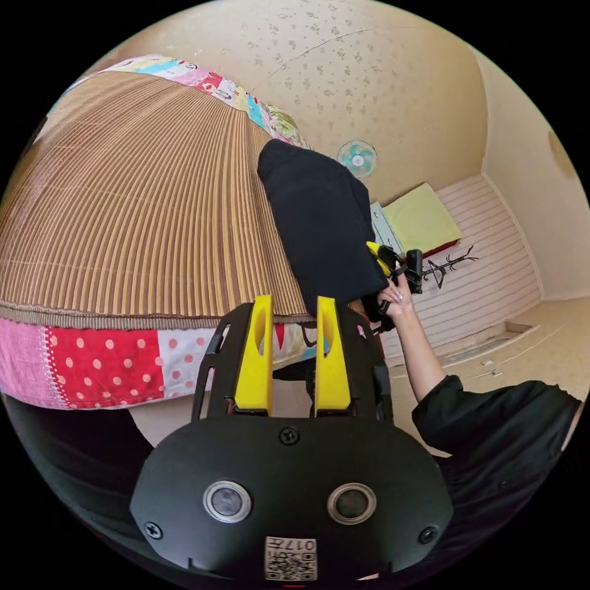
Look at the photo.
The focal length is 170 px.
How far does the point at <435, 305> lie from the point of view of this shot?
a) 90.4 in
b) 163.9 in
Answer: a
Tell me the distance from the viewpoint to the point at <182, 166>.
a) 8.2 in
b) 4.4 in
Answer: a
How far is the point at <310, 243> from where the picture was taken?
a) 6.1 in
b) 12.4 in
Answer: b
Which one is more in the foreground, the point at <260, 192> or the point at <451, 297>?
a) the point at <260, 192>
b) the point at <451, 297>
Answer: a
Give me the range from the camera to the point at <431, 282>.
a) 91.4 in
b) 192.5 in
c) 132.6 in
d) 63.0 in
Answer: a
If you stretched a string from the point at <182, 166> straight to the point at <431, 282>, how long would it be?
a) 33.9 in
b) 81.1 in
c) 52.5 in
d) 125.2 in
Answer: d
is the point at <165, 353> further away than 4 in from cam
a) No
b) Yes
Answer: b
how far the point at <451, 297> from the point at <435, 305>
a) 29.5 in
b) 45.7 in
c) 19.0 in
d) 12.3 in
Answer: d
